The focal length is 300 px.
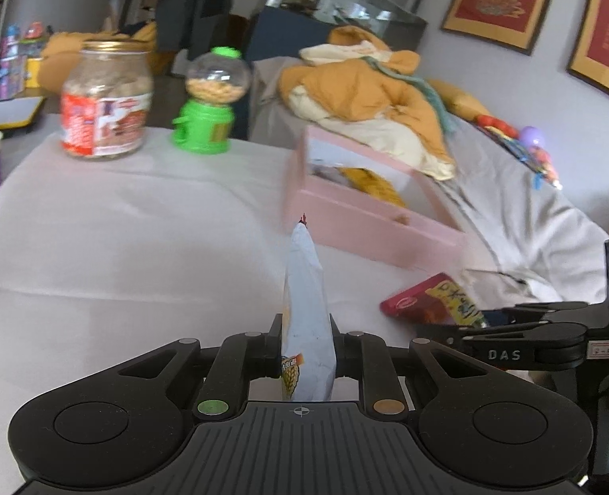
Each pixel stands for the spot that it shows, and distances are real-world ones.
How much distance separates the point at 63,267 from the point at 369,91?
1060mm

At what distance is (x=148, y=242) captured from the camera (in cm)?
22.0

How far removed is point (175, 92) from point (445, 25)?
7.803ft

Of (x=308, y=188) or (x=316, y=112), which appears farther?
(x=316, y=112)

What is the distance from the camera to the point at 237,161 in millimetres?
392

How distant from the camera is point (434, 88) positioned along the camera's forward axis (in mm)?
1136

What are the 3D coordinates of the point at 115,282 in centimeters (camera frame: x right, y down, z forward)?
(-13.2, 2.4, 17.8)

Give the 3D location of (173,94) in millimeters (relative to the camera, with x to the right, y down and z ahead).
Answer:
(-1216, -1424, 2326)

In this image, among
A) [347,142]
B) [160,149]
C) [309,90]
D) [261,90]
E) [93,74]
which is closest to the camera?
[93,74]

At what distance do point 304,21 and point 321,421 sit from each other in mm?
1683

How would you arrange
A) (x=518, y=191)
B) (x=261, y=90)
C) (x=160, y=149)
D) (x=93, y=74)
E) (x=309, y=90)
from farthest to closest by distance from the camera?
(x=261, y=90) → (x=309, y=90) → (x=518, y=191) → (x=160, y=149) → (x=93, y=74)

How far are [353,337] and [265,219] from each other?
21.9 centimetres

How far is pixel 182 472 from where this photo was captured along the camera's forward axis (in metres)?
0.04

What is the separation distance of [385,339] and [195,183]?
0.25 meters

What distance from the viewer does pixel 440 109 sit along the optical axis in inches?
40.45

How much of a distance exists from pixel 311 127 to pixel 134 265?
321mm

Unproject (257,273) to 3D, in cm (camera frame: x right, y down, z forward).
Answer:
(-3.8, 2.1, 24.1)

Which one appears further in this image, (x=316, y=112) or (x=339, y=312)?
(x=316, y=112)

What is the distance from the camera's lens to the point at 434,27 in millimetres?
1367

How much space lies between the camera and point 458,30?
120.1cm

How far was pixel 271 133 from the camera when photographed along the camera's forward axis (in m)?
1.17

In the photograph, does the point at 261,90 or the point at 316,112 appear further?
the point at 261,90

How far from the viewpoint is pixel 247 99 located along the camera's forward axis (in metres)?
1.44
